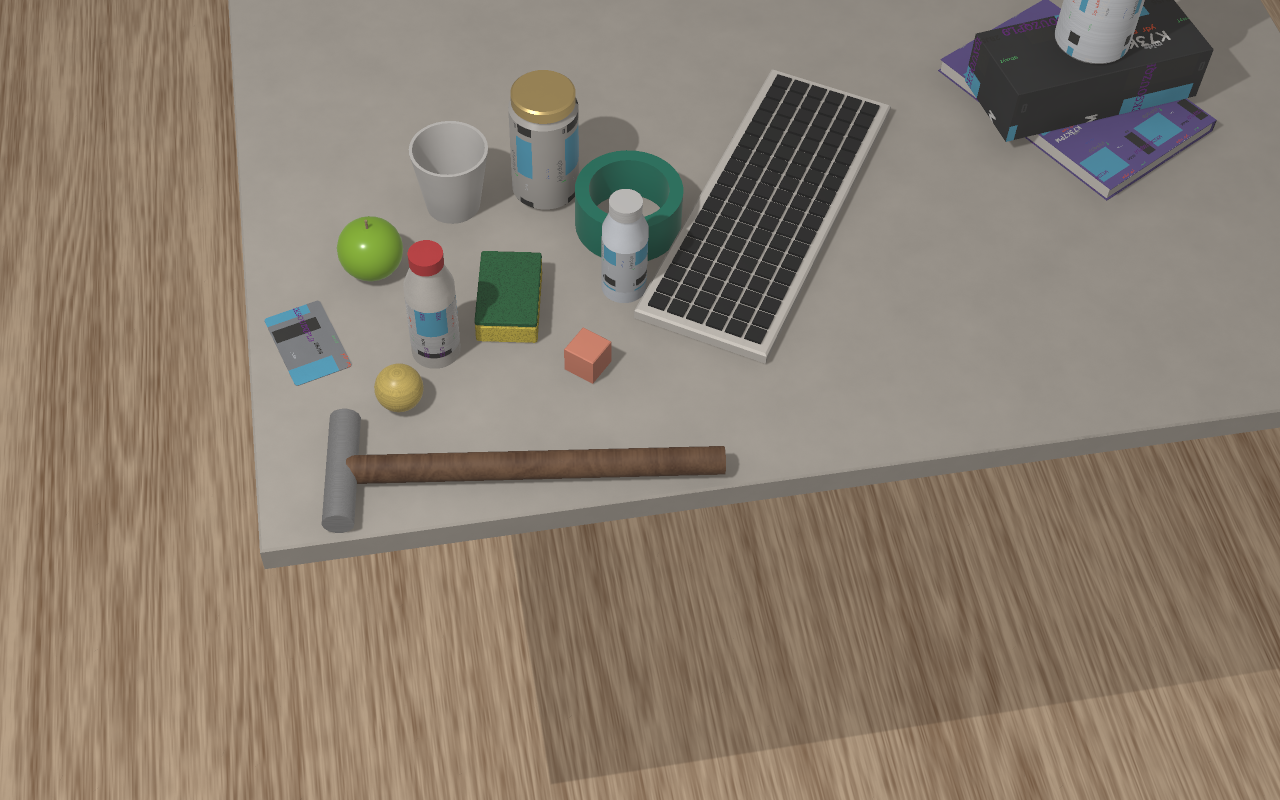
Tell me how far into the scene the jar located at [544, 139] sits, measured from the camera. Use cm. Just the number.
157

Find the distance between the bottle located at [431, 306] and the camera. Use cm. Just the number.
147

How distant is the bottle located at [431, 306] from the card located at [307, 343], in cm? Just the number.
15

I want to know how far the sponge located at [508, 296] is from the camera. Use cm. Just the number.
155

